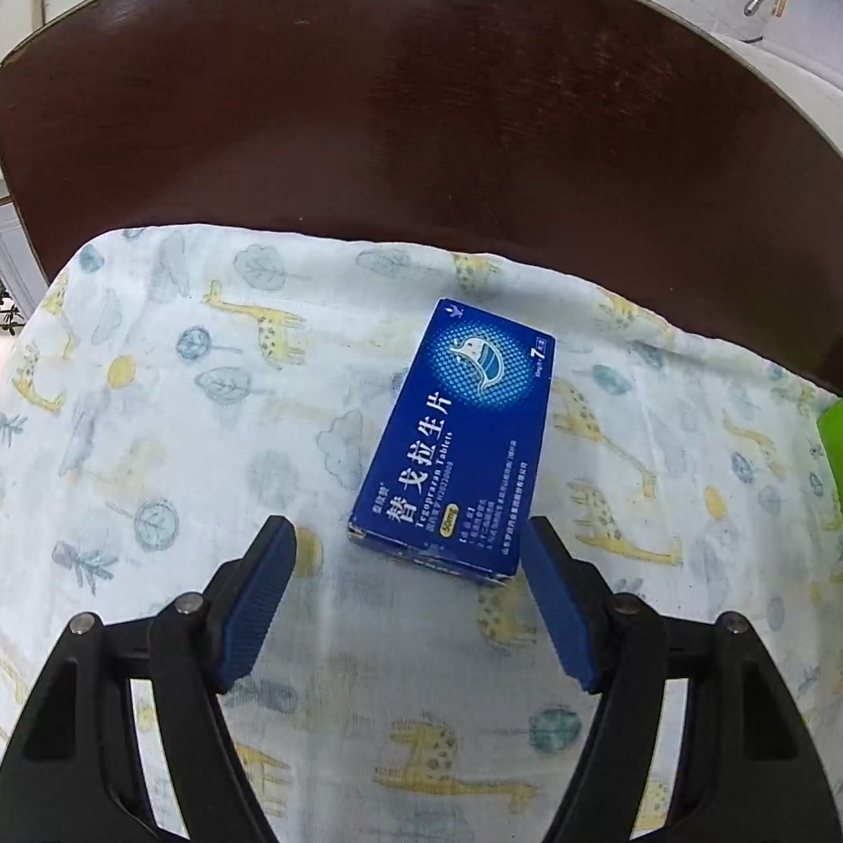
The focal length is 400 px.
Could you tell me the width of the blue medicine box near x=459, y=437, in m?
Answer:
approx. 0.055 m
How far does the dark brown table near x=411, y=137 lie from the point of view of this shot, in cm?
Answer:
approx. 12.5 cm
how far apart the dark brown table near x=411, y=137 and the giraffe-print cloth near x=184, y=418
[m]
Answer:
approx. 0.144 m
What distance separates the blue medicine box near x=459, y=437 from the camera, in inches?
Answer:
approx. 5.4 in
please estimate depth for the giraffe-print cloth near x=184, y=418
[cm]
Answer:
approx. 14.6 cm
